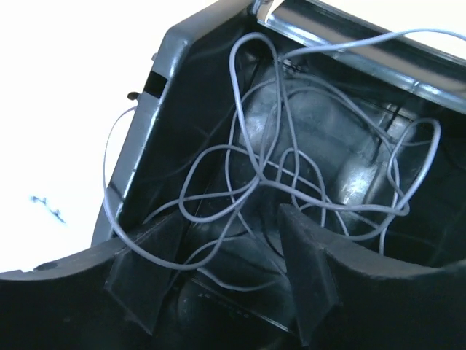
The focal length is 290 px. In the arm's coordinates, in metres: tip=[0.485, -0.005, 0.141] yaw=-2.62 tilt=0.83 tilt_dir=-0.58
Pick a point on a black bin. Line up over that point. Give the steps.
Black bin: pixel (170, 73)
Going straight down, the gripper lands at: (288, 175)
Gap right in the picture ≈ 0.005 m, after correcting for the viewing angle (in raw pixels, the point is left of the landing spot)
Gap up in the picture ≈ 0.061 m
Picture right, in the arm's axes = (cos(yaw), sin(yaw)) = (cos(-2.62), sin(-2.62)) = (-0.867, -0.498)
Picture up, in the arm's axes = (-sin(yaw), cos(yaw)) = (0.498, -0.867)
Move = gap right * picture right + gap up * picture up = 0.005 * (-0.867, -0.498) + 0.061 * (0.498, -0.867) = (0.026, -0.055) m
Target = tip + move = (0.485, -0.005) + (0.026, -0.055) = (0.511, -0.060) m
Distance to move = sqrt(0.026^2 + (-0.055)^2) = 0.061 m
Lined up already (within 0.02 m)? 0.061 >= 0.02, so no
